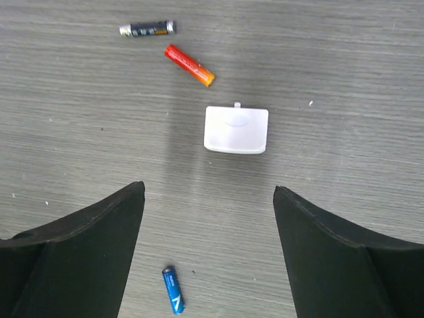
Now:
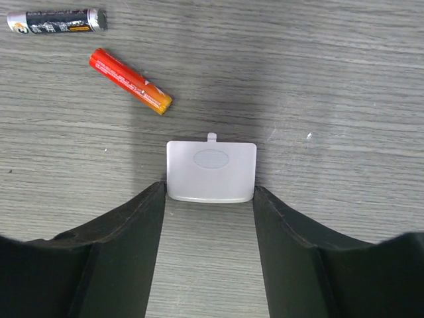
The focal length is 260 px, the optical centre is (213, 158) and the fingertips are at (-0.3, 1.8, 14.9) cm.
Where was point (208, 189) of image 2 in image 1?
[234, 142]
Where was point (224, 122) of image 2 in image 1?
[250, 94]
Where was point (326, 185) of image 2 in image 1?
[325, 141]
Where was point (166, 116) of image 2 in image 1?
[210, 89]
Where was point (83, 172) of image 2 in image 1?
[150, 130]
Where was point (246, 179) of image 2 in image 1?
[261, 136]
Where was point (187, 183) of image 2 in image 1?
[219, 138]
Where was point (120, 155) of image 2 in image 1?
[176, 117]
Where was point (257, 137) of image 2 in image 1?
[273, 104]
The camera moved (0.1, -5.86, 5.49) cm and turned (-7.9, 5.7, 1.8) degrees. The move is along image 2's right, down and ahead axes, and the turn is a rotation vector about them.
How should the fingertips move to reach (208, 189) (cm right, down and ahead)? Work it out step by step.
Same point in image 1: (234, 142)
Lens distortion: small
Without the rotation = (234, 142) rotated by (7.9, -5.7, -1.8) degrees = (207, 105)
Parallax in y = 105 − 189 = -84 px
Pixels from centre = 105 − 158 = -53 px
Depth = (focal length × move down − pixels from centre × move ahead) / parallax = (260 × (-5.86) − (-53) × 5.49) / (-84) = (-1523.6 − (-290.97)) / (-84) = -1232.63 / (-84) = 14.7 cm
Right of the camera = (x − centre x) × depth / focal length = (208 − 213) × 14.7 / 260 = -0.3 cm
Down from the camera = (y − centre y) × depth / focal length = (189 − 158) × 14.7 / 260 = 1.8 cm
From the fingertips = (right, down, depth) − fingertips = (-0.3, 1.8, 14.7) − (-0.3, 1.8, 14.9) = (0.0, 0.0, -0.2) cm
If I closed now, would that point be between the fingertips? yes
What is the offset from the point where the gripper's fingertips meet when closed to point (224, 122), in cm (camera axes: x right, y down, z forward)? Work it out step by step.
Same point in image 1: (250, 94)
Lens distortion: small
Without the rotation = (250, 94) rotated by (7.9, -5.7, -1.8) degrees = (222, 54)
Parallax in y = 54 − 122 = -68 px
Pixels from centre = 54 − 158 = -104 px
Depth = (focal length × move down − pixels from centre × move ahead) / parallax = (260 × (-5.86) − (-104) × 5.49) / (-68) = (-1523.6 − (-570.96)) / (-68) = -952.64 / (-68) = 14.0 cm
Right of the camera = (x − centre x) × depth / focal length = (224 − 213) × 14.0 / 260 = 0.6 cm
Down from the camera = (y − centre y) × depth / focal length = (122 − 158) × 14.0 / 260 = -1.9 cm
From the fingertips = (right, down, depth) − fingertips = (0.6, -1.9, 14.0) − (-0.3, 1.8, 14.9) = (0.9, -3.7, -0.9) cm
If I closed now, would that point be between the fingertips? no
